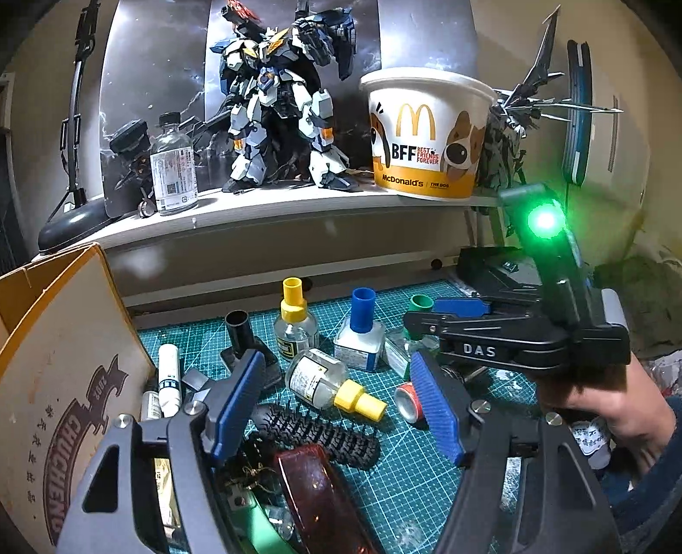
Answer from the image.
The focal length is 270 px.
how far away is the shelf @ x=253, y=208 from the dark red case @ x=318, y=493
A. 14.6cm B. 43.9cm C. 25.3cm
C
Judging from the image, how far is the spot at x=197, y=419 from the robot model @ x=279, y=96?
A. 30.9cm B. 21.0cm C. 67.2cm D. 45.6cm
A
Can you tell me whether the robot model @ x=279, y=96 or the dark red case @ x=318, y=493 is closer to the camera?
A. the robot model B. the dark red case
B
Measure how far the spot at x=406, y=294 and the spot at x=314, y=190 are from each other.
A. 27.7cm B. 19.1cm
B
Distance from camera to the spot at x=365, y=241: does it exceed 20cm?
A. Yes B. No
A
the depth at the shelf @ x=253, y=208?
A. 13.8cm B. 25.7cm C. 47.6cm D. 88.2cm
B
